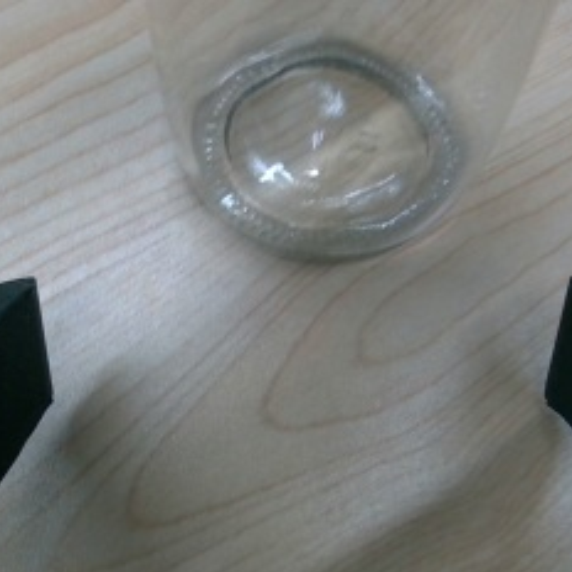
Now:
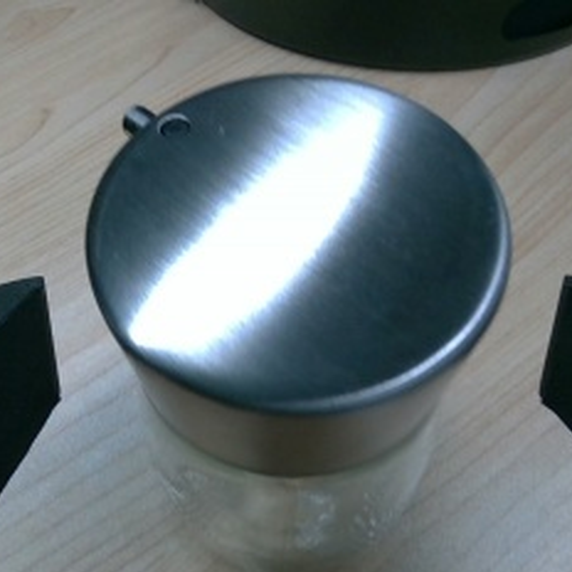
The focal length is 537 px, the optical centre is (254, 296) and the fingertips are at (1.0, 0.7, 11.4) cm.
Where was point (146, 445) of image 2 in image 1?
[163, 117]
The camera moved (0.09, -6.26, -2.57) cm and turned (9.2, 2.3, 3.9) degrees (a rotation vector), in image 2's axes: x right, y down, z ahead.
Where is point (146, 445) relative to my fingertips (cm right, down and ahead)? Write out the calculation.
Same point in image 1: (163, 117)
Lens distortion: small
With the camera's turn undone = (163, 117) rotated by (-9.2, -2.3, -3.9) degrees = (136, 215)
Parallax in y = 215 - 445 = -230 px
Pixels from centre = 215 - 296 = -81 px
Depth = (focal length * move down - pixels from centre * move ahead) / parallax = (537 * (-6.26) - (-81) * (-2.57)) / (-230) = (-3361.62 - 208.17) / (-230) = -3569.79 / (-230) = 15.5 cm
Right of the camera = (x - centre x) * depth / focal length = (146 - 254) * 15.5 / 537 = -3.1 cm
Down from the camera = (y - centre y) * depth / focal length = (445 - 296) * 15.5 / 537 = 4.3 cm
From the fingertips = (right, down, depth) - fingertips = (-3.1, 4.3, 15.5) - (1.0, 0.7, 11.4) = (-4.1, 3.6, 4.1) cm
Is that point where the fingertips would close? no
